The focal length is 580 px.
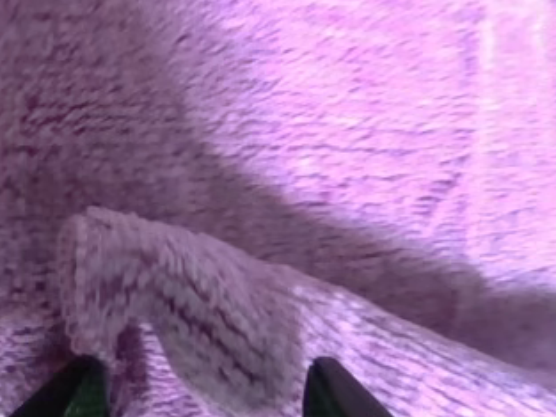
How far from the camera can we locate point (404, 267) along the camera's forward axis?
15.8 centimetres

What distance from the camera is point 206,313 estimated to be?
103 mm

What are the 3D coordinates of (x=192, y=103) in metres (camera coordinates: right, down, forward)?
(-0.018, -0.021, 0.115)

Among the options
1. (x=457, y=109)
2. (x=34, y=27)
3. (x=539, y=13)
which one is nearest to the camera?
(x=34, y=27)

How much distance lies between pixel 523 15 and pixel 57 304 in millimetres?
167

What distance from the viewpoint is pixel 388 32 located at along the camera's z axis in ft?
0.497

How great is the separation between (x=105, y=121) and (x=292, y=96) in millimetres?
46

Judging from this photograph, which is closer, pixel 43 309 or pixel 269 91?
pixel 43 309

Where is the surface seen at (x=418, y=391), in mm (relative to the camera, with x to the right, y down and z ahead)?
(31, 42, 139)

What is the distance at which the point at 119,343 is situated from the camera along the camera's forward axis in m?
0.102

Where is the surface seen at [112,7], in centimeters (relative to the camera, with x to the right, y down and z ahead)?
(-3.1, -3.7, 10.3)

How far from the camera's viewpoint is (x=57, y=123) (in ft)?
0.326

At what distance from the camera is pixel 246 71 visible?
12.4 centimetres

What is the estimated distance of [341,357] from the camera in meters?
0.125

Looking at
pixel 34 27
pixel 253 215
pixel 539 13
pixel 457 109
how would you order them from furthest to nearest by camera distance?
pixel 539 13
pixel 457 109
pixel 253 215
pixel 34 27

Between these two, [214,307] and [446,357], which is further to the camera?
[446,357]

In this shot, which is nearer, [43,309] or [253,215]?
[43,309]

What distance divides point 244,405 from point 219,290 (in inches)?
0.95

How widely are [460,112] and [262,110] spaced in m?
0.073

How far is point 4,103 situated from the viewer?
0.311ft

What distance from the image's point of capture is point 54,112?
3.91 inches

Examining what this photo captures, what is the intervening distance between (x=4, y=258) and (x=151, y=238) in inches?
1.05

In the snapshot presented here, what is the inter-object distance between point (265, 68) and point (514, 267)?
119mm
